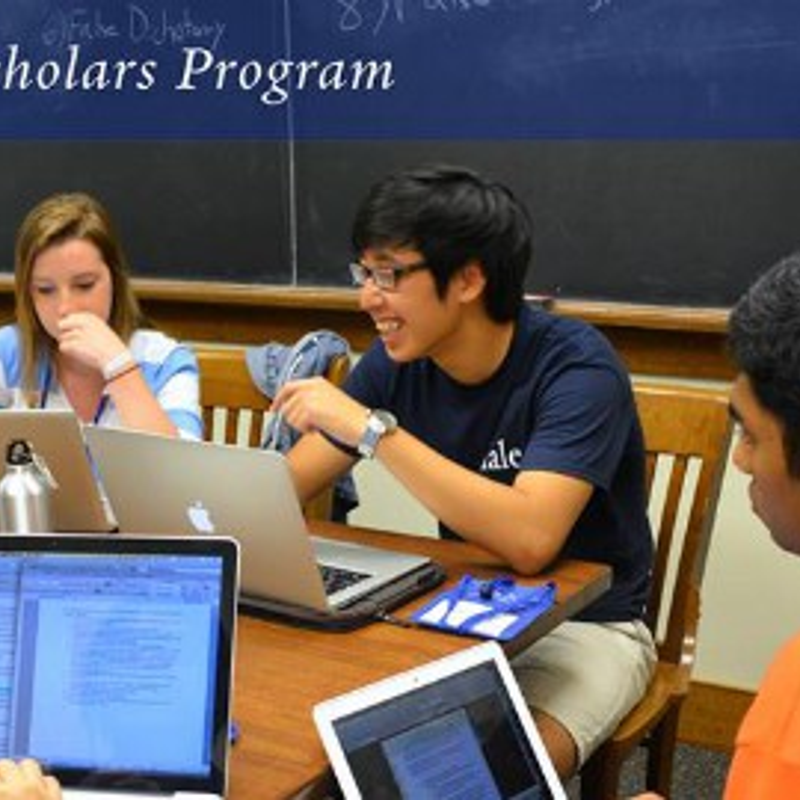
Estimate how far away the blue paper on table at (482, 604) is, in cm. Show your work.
Edges: (410, 620), (555, 586)
Real size ≈ 18.3 cm
Size in pixels = sqrt((555 - 410)^2 + (620 - 586)^2) = 149 px
Focal length ≈ 1370 px
Distance from the camera = focal length * real size / size in pixels = 1370 * 18.3 / 149 = 168.3 cm
